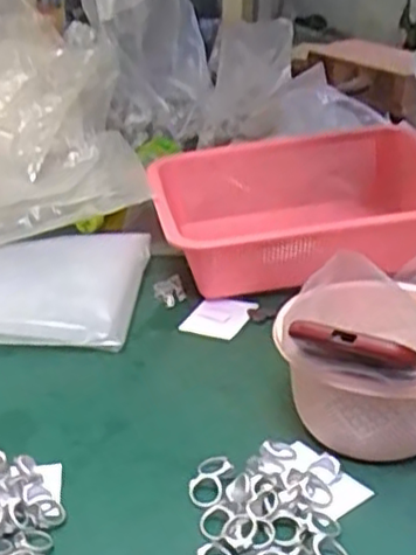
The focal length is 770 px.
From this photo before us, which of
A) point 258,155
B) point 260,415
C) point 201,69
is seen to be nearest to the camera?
point 260,415

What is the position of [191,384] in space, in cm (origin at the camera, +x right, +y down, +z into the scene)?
(-1.4, 9.1, 65.2)

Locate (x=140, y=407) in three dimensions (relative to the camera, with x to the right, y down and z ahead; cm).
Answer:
(-5.4, 10.5, 62.2)

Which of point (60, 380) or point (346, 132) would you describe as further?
point (346, 132)

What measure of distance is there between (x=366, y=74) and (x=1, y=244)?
0.669 metres

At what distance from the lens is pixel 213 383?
653 mm

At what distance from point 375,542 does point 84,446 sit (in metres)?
0.224

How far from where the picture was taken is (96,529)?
1.616 feet

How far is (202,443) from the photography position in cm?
57.7

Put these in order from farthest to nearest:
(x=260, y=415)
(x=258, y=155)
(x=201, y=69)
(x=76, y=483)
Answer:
1. (x=201, y=69)
2. (x=258, y=155)
3. (x=260, y=415)
4. (x=76, y=483)

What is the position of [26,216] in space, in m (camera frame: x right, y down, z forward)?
(-0.185, -0.061, 0.792)

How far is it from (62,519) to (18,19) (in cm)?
78.3

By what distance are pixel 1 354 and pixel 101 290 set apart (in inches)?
4.51

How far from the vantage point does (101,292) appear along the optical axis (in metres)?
0.732

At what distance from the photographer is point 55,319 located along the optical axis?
69.0cm

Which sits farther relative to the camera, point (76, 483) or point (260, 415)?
point (260, 415)

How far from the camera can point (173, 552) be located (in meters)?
0.475

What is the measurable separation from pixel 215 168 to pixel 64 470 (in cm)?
48.7

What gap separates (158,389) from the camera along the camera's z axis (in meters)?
0.649

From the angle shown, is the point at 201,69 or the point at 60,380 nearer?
the point at 60,380

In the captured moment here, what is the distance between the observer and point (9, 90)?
95.0 cm

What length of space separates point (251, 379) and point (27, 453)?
207mm

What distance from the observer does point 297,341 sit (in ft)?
1.698
